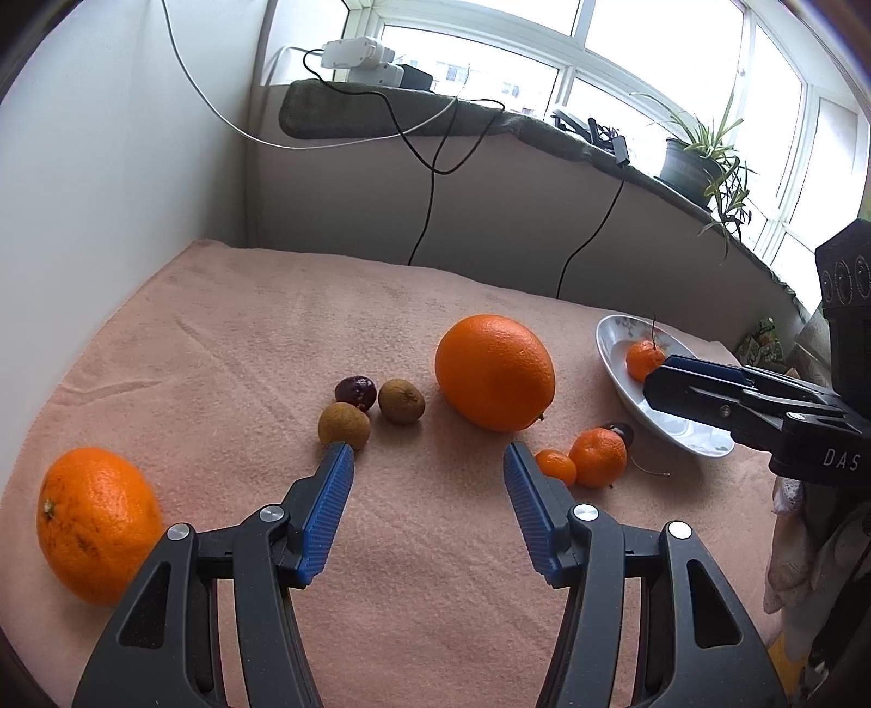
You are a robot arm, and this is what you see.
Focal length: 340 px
### If the white floral plate at pixel (618, 330) were knocked straight sideways toward the closer of the photo's left and right edges, which edge would it head for, right or left?
Options: right | left
right

### If something struck the white floral plate at pixel (618, 330) on its left as seen in the photo, would the white floral plate at pixel (618, 330) move toward the middle or the edge of the frame?
Options: the edge | the middle
the edge

